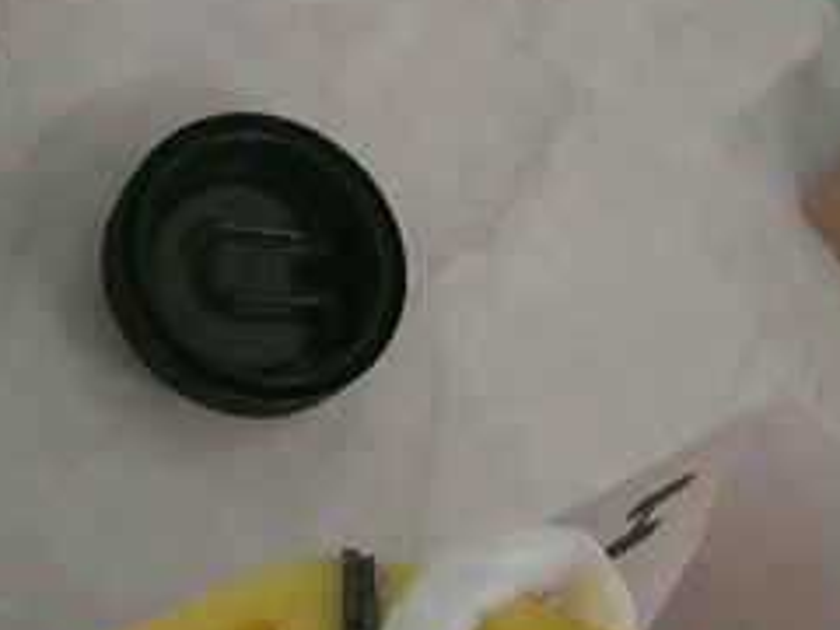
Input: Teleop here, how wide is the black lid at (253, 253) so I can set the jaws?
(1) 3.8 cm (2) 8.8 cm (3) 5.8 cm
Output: (2) 8.8 cm
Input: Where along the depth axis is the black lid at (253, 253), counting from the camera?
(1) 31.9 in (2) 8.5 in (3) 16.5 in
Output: (3) 16.5 in
